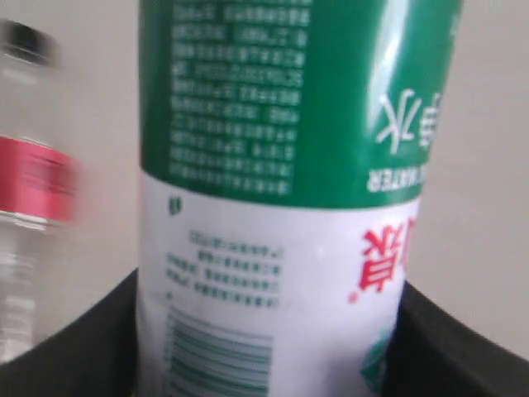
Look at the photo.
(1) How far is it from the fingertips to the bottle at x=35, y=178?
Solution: Roughly 21.0 cm.
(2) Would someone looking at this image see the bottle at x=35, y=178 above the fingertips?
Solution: Yes.
